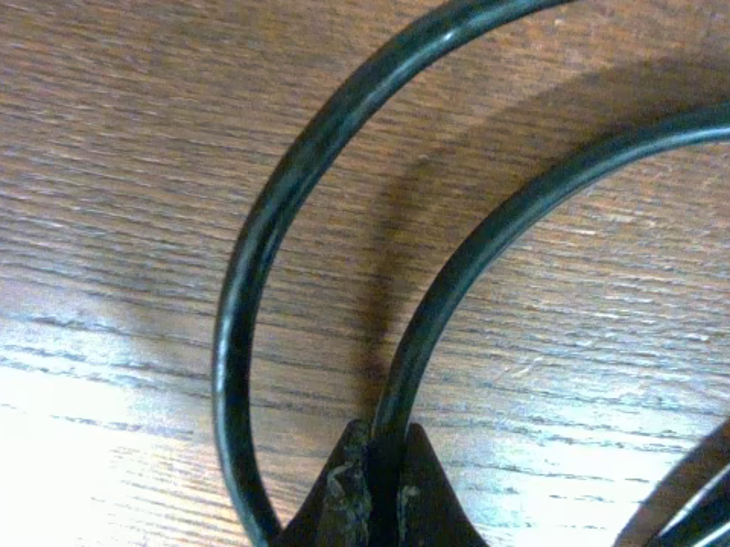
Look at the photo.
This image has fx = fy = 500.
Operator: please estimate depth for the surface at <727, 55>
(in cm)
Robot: 8.5 cm
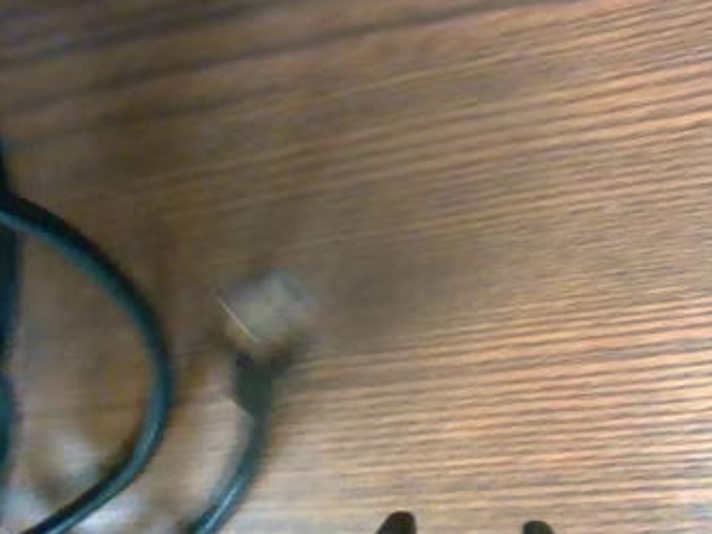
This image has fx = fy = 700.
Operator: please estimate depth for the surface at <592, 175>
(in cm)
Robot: 13.8 cm
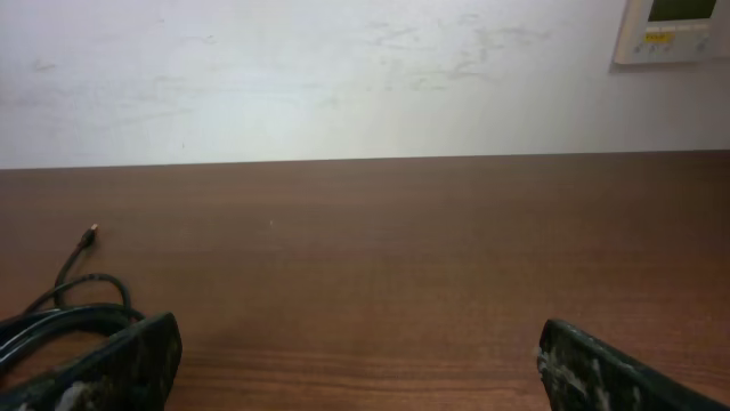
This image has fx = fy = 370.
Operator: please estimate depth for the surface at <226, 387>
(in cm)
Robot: 27.1 cm
